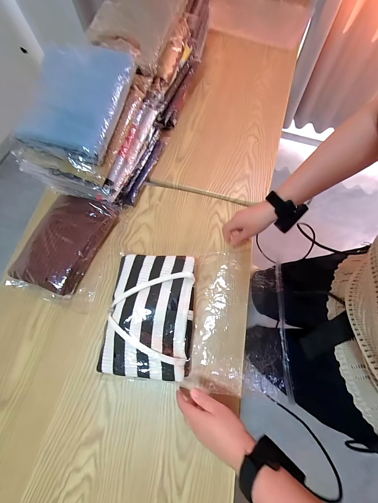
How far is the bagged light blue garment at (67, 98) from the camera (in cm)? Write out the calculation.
Edges: (97, 46), (55, 156)
Real span ≈ 23.1 cm
Apparent span = √((97 − 55)² + (156 − 46)²) = 118 px
Focal length ≈ 210 px
Depth = focal length × real span / apparent span = 210 × 23.1 / 118 = 41.1 cm
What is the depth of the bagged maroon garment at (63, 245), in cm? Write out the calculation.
Edges: (96, 200), (42, 288)
Real span ≈ 25.1 cm
Apparent span = √((96 − 42)² + (288 − 200)²) = 103 px
Depth = focal length × real span / apparent span = 210 × 25.1 / 103 = 51.2 cm
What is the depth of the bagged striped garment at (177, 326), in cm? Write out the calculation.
Edges: (97, 371), (258, 371)
Real span ≈ 33.8 cm
Apparent span = 258 − 97 = 161 px
Depth = focal length × real span / apparent span = 210 × 33.8 / 161 = 44.1 cm
